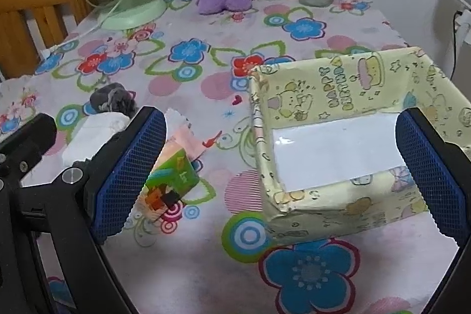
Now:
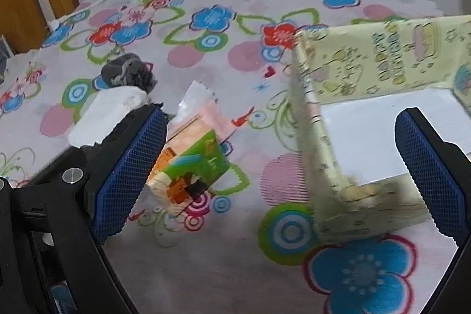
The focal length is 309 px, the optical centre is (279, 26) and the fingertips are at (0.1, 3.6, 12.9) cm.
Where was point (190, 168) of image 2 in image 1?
[164, 180]
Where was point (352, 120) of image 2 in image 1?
[306, 142]
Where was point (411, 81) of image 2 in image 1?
[359, 108]
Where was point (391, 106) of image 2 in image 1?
[342, 129]
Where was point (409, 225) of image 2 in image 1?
[354, 231]
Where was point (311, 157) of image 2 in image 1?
[259, 171]
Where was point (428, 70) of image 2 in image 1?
[375, 98]
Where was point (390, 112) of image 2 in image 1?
[341, 134]
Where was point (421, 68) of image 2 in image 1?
[368, 96]
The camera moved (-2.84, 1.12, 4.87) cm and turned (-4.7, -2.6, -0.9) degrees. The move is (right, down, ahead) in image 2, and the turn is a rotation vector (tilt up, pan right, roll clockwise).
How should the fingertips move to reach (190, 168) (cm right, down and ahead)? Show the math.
Same point in image 1: (164, 180)
Lens distortion: too large to triangulate
Depth by eye: about 21.2 cm
Right of the camera: about -6.8 cm
Down from the camera: about 10.9 cm
From the fingertips = (right, down, depth) - fingertips = (-6.8, 10.9, 21.2) - (0.1, 3.6, 12.9) = (-6.9, 7.3, 8.3) cm
Between the fingers? no
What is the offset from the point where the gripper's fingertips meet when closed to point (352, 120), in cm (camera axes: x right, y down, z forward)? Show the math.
Same point in image 1: (306, 142)
Lens distortion: too large to triangulate
Depth by eye: about 28.6 cm
Right of the camera: about 7.1 cm
Down from the camera: about 9.2 cm
From the fingertips = (right, down, depth) - fingertips = (7.1, 9.2, 28.6) - (0.1, 3.6, 12.9) = (7.0, 5.6, 15.7) cm
Between the fingers? no
